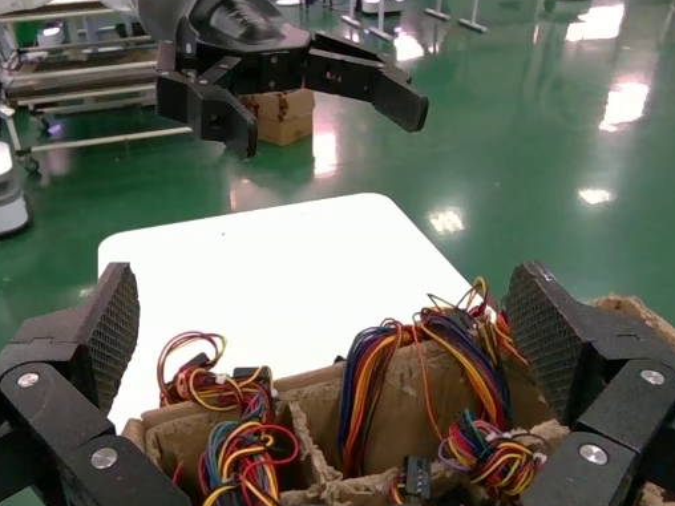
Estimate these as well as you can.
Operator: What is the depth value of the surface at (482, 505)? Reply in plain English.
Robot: The surface at (482, 505) sits about 0.37 metres away.
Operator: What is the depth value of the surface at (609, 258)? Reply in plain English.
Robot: The surface at (609, 258) sits about 2.20 metres away.
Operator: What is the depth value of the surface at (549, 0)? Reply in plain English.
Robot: The surface at (549, 0) sits about 6.08 metres away.
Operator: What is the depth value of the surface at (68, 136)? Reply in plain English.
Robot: The surface at (68, 136) sits about 3.03 metres away.
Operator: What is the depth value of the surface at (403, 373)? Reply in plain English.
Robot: The surface at (403, 373) sits about 0.43 metres away.
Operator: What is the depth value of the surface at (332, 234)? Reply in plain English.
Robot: The surface at (332, 234) sits about 1.08 metres away.
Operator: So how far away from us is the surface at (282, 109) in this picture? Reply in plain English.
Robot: It's roughly 2.90 metres from the lens.
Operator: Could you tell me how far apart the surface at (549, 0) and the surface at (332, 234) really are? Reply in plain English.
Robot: Somewhere around 6.01 metres.
